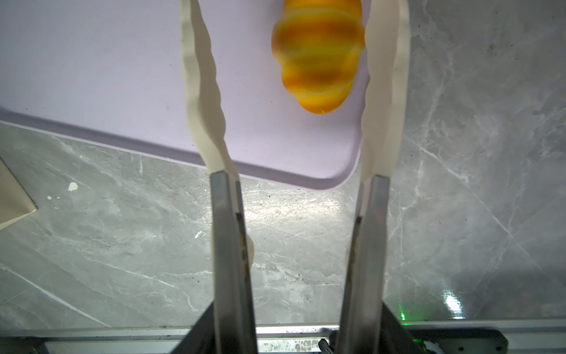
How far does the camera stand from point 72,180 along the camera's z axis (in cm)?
23.7

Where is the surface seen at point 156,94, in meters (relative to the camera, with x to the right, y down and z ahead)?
(-0.118, -0.073, 0.194)

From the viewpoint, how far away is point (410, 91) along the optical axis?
0.547ft

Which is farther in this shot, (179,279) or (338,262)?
(179,279)

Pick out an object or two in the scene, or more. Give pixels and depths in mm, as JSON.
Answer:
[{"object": "ridged loaf", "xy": [318, 58], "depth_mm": 127}, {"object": "lilac tray", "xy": [91, 76], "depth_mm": 197}]

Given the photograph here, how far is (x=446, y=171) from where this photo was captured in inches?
7.13

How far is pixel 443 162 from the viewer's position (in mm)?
179

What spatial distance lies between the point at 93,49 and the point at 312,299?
32.6 cm

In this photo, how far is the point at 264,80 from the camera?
0.178 meters

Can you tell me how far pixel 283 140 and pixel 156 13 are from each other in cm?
14.9

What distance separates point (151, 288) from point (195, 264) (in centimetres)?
7.2

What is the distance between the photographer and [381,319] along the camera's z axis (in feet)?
0.211

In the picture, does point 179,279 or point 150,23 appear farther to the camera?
point 179,279

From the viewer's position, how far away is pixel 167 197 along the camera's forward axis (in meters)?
0.228

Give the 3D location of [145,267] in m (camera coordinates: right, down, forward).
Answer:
(-0.168, 0.104, 0.260)

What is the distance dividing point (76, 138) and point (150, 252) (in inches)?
5.32

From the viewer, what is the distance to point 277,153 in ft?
0.639

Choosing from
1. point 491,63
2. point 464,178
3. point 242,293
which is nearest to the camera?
point 242,293
